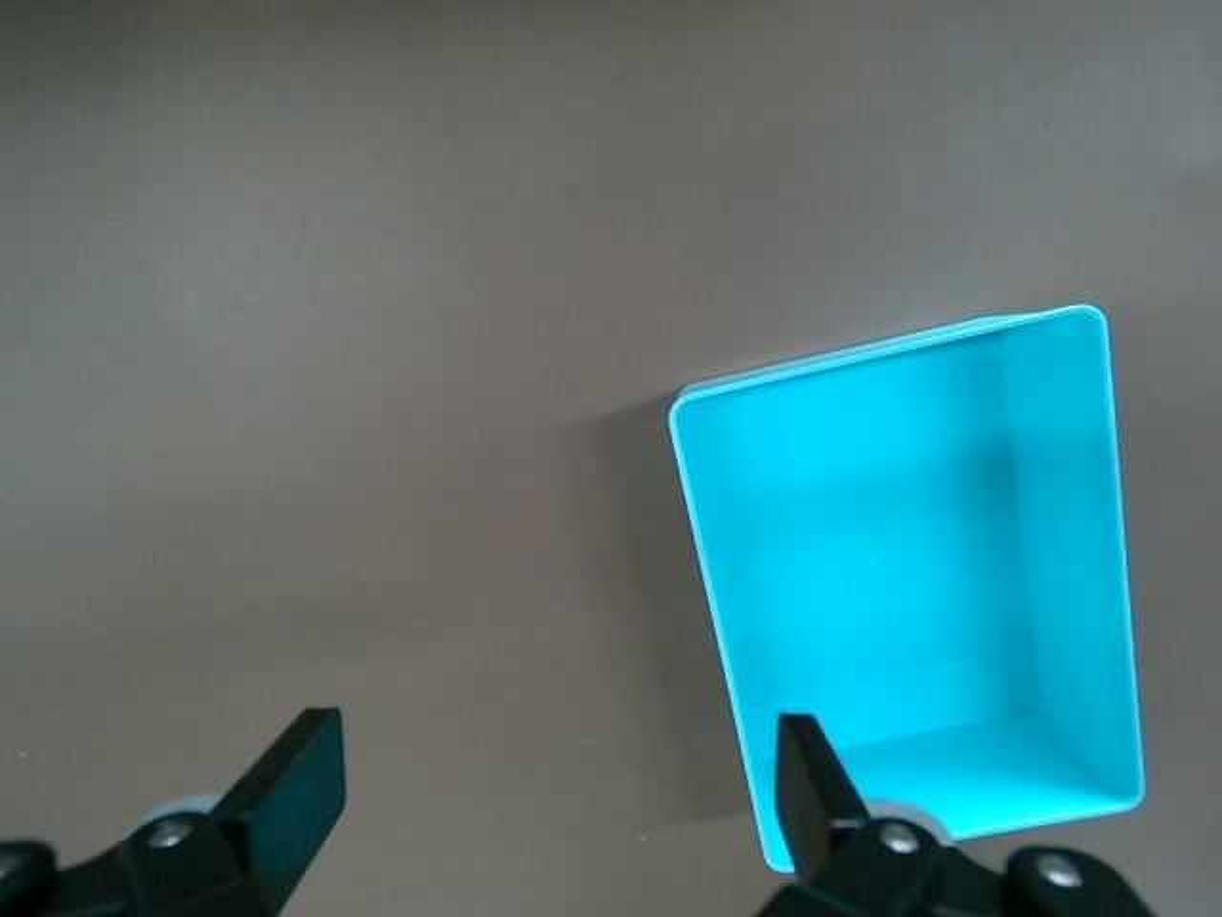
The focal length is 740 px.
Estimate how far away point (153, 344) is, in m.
0.504
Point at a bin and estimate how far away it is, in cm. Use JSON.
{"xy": [898, 593], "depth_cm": 53.4}
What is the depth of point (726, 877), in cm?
59.6
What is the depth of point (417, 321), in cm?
49.7
